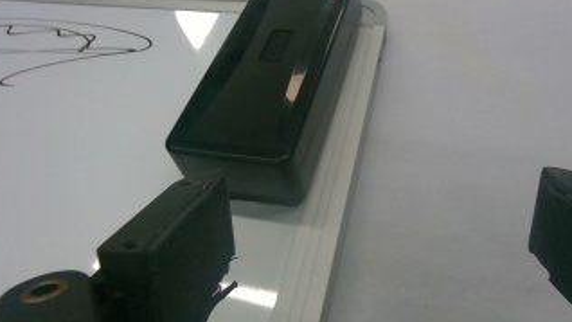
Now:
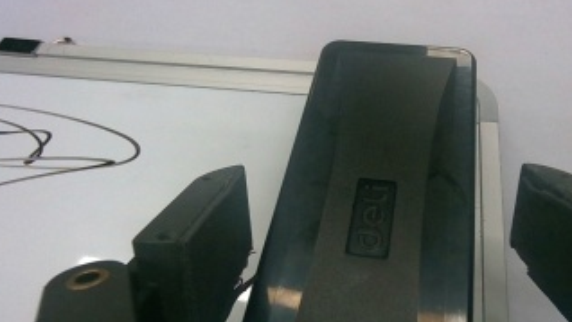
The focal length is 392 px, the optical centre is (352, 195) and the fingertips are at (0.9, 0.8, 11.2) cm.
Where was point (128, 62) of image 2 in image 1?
out of view
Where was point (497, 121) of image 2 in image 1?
[385, 25]
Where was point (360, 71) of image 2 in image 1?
out of view
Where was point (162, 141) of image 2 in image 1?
[166, 39]
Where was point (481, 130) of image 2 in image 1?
[373, 31]
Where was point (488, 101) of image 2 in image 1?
[380, 12]
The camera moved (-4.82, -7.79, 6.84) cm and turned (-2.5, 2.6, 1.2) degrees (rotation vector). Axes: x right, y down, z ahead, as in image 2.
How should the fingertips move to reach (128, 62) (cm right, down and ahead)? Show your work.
In image 1: out of view, so can't triangulate
Estimated depth ≈ 17.0 cm
Right of the camera ≈ -9.8 cm
Down from the camera ≈ -5.9 cm
From the fingertips = (right, down, depth) − fingertips = (-9.8, -5.9, 17.0) − (0.9, 0.8, 11.2) = (-10.7, -6.7, 5.8) cm
Between the fingers? no
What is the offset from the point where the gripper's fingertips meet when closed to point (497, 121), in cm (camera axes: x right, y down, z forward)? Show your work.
In image 1: (385, 25)
Lens distortion: small
Corrected for the turn = (385, 25) rotated by (2.5, -2.6, -1.2) degrees = (364, 4)
Shift in x = 364 − 497 = -133 px
Pixels from centre = 364 − 352 = 12 px
Depth = (focal length × move right − pixels from centre × move ahead) ÷ shift = (392 × (-4.82) − 12 × 6.84) ÷ (-133) = (-1889.44 − 82.08) ÷ (-133) = -1971.52 ÷ (-133) = 14.8 cm
Right of the camera = (x − centre x) × depth ÷ focal length = (497 − 352) × 14.8 ÷ 392 = 5.5 cm
Down from the camera = (y − centre y) × depth ÷ focal length = (121 − 195) × 14.8 ÷ 392 = -2.8 cm
From the fingertips = (right, down, depth) − fingertips = (5.5, -2.8, 14.8) − (0.9, 0.8, 11.2) = (4.6, -3.6, 3.6) cm
Between the fingers? no
